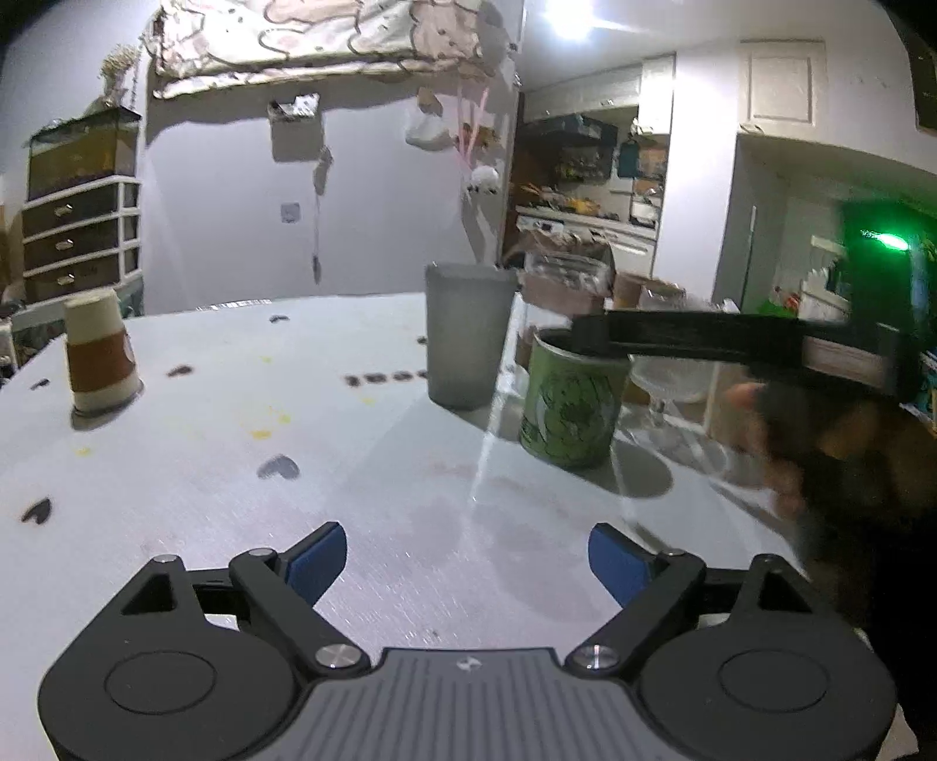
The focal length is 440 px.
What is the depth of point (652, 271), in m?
1.975
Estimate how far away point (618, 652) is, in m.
0.061
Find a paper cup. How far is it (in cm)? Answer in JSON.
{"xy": [102, 366], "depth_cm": 28.6}
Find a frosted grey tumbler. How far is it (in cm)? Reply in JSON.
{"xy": [469, 300], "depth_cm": 31.5}
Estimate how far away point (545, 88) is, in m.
2.532
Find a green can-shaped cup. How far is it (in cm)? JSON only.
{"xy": [574, 392], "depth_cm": 27.5}
